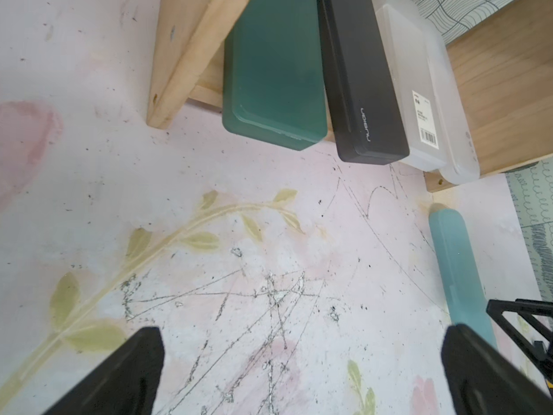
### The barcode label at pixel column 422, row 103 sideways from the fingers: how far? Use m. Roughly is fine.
Right by 0.13 m

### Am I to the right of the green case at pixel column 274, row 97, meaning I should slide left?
Yes

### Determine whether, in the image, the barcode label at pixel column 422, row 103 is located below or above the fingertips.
Above

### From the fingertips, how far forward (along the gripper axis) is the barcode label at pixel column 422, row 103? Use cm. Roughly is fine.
25 cm

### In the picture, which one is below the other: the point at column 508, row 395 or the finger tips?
The point at column 508, row 395

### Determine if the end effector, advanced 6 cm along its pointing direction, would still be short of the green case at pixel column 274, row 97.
Yes

